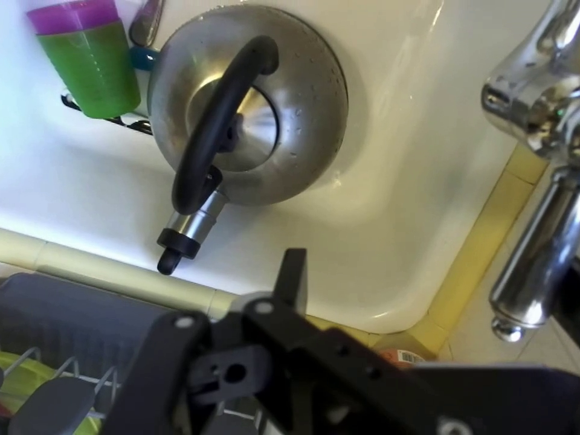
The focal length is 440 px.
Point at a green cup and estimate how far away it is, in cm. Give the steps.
Location: (96, 78)
Edge pixels: (80, 31), (101, 118)
Apparent span = sqrt((101 - 80)^2 + (118 - 31)^2) = 89 px
Physical span ≈ 8.3 cm
Distance from the camera = focal length * physical span / apparent span = 440 * 8.3 / 89 = 41.0 cm
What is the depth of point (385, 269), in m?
0.456
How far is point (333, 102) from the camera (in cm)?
39.5
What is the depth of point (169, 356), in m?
0.095
